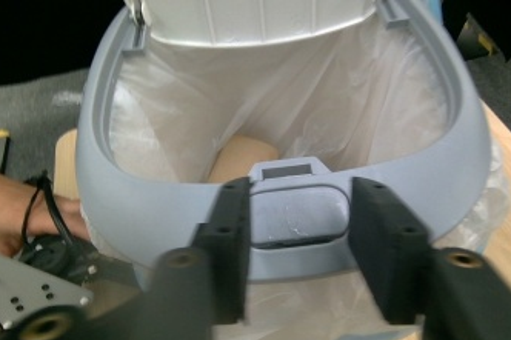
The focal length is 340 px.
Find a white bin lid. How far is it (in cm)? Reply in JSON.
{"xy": [205, 23], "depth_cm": 21.1}
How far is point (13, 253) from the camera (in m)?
0.283
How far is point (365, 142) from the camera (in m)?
0.292
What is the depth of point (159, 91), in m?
0.220
